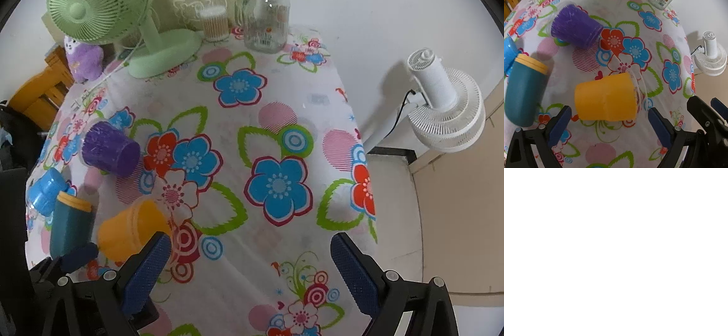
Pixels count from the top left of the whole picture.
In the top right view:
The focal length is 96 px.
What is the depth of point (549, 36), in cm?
16.5
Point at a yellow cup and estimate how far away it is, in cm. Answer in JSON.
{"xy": [606, 98], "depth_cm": 10.5}
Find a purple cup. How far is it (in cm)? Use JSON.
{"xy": [575, 28], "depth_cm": 12.3}
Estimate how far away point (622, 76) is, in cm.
11.8
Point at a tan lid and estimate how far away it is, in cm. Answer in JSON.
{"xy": [531, 63], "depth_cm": 10.1}
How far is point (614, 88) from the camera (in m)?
0.107
